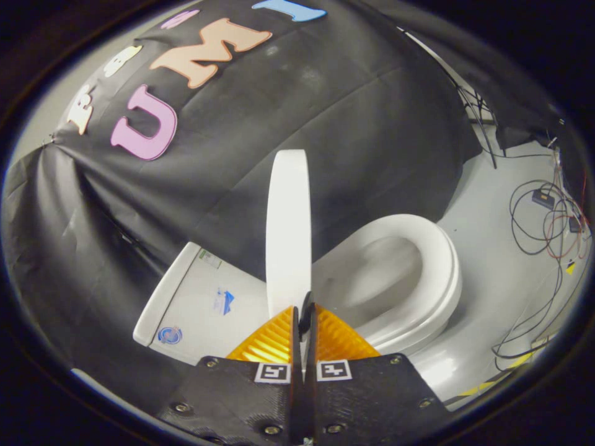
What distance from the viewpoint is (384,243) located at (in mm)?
439

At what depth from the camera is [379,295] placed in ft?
1.496

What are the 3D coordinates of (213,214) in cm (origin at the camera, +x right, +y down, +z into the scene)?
(-33.6, -4.1, 76.6)

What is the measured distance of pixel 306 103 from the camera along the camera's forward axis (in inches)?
22.20

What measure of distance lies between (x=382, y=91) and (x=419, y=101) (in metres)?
0.166

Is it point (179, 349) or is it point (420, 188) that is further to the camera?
point (420, 188)

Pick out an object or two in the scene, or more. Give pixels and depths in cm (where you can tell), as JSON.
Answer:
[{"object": "pale floor", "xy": [496, 248]}, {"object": "open bowl", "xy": [379, 279], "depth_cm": 47.2}, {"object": "uncovered seat ring", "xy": [437, 272]}, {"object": "white toilet lid", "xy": [289, 235]}, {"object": "white tank", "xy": [199, 303], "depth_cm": 38.7}]

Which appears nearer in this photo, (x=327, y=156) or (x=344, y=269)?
(x=344, y=269)

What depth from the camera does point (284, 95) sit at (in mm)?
549

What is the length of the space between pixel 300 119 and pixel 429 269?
24.25 inches

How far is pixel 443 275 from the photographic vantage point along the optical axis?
262mm

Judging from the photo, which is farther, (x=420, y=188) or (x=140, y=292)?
(x=420, y=188)

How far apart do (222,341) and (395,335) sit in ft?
1.136

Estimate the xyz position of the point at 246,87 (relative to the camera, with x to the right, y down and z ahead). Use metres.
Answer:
(-0.174, -0.529, 0.522)

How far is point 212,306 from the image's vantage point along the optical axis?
1.338 ft

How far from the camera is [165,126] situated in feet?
1.855

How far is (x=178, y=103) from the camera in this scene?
520 mm

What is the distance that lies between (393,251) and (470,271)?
46.6 centimetres
